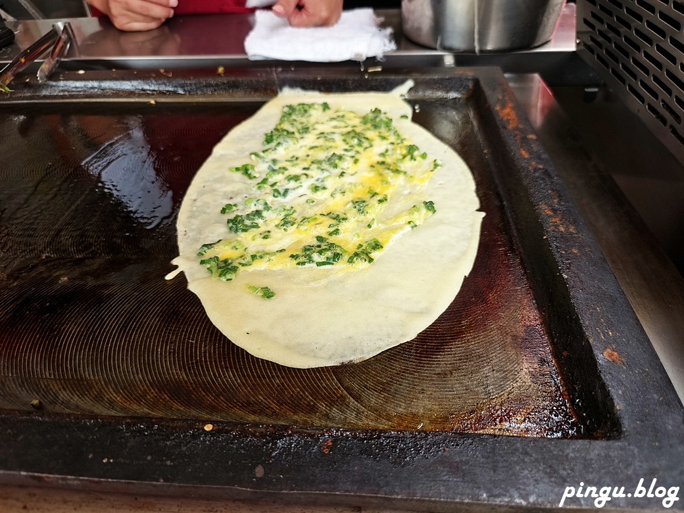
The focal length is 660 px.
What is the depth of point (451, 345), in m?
0.52
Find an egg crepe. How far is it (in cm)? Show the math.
Pixel: (327, 229)
Edges: (179, 270), (472, 180)
Span in the image = √((472 − 179)² + (270 − 180)²) = 307 px
Actual span ≈ 28.7 cm
Distance from the camera = focal length × actual span / span in the image = 660 × 28.7 / 307 = 61.7 cm
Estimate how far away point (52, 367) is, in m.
0.52
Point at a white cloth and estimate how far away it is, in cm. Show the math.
Pixel: (319, 39)
Edges: (244, 39), (391, 37)
Span in the image = √((391 − 244)² + (39 − 37)²) = 147 px
Actual span ≈ 18.5 cm
Distance from the camera = focal length × actual span / span in the image = 660 × 18.5 / 147 = 83.1 cm
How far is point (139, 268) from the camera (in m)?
0.59
